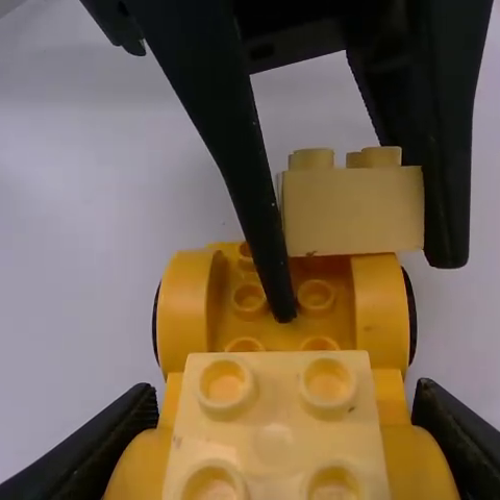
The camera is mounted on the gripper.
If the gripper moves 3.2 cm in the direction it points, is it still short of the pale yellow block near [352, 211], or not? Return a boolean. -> False
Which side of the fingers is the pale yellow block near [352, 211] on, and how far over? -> Right: 1.5 cm.
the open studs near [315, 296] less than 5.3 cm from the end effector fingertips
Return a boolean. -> True
